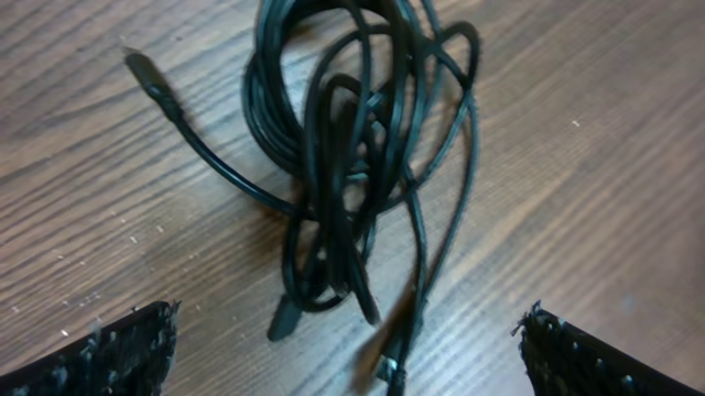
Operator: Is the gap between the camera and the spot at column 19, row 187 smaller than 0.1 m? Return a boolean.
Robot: false
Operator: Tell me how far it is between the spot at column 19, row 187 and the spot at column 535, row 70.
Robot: 26.2 cm
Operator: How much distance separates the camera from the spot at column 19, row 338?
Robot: 16.3 cm
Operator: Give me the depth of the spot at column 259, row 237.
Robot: 17.9 cm
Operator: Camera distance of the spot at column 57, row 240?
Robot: 16.3 cm
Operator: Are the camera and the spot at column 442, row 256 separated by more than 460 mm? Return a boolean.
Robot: false
